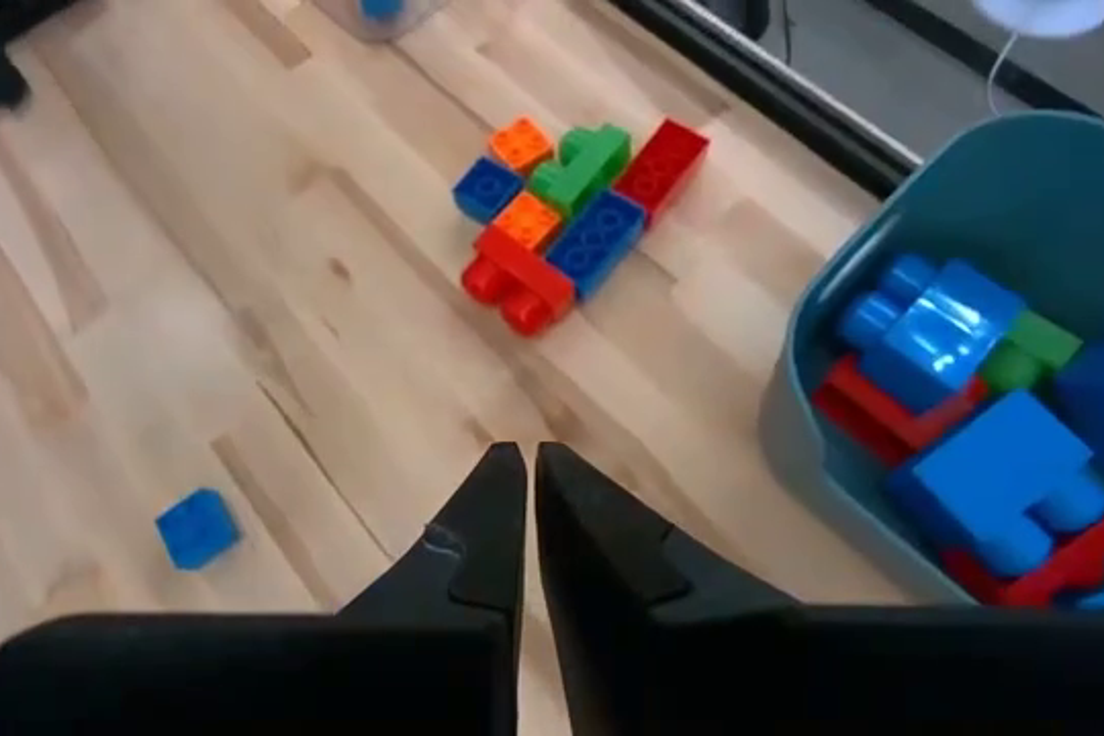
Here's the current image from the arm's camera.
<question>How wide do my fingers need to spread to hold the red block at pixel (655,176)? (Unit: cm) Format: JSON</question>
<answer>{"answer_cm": 3.5}</answer>
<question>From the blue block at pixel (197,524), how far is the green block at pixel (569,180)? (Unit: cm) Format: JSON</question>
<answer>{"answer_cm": 28.7}</answer>
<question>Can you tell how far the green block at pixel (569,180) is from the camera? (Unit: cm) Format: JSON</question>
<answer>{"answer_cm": 39.5}</answer>
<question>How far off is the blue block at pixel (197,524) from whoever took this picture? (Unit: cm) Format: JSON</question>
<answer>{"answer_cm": 35.9}</answer>
